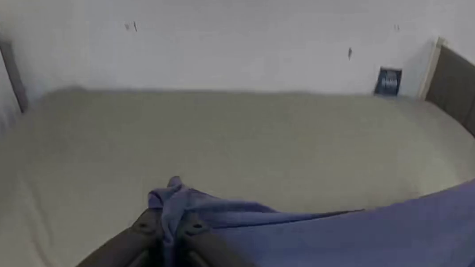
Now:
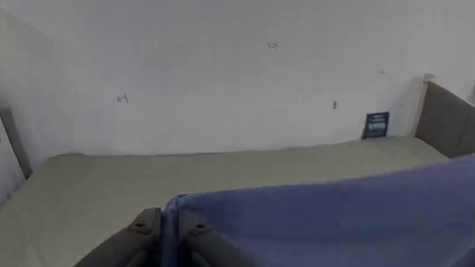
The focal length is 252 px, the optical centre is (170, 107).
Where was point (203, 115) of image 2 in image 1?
[215, 48]
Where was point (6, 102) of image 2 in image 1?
[7, 32]
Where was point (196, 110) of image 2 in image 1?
[208, 43]
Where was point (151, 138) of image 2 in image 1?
[158, 71]
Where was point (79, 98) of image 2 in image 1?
[84, 27]
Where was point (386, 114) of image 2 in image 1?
[399, 73]
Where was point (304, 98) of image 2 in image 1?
[319, 42]
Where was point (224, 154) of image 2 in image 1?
[234, 92]
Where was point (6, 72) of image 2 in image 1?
[8, 2]
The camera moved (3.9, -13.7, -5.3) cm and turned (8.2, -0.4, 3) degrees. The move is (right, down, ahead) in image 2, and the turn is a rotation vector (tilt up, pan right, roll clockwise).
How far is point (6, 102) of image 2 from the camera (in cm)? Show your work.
Match in image 1: (7, 32)
Lens distortion: too large to triangulate
Depth by eye: about 114.7 cm
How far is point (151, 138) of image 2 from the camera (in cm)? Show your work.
Match in image 1: (158, 71)
Lens distortion: small
Without the rotation = (158, 71) rotated by (-8.2, 0.4, -3) degrees = (159, 108)
Shift in y = 108 - 138 = -30 px
Pixels from centre = 108 - 107 = 1 px
Depth = (focal length * move down - pixels from centre * move ahead) / shift = (252 * (-13.7) - 1 * (-5.3)) / (-30) = (-3452.4 - (-5.3)) / (-30) = -3447.1 / (-30) = 114.9 cm
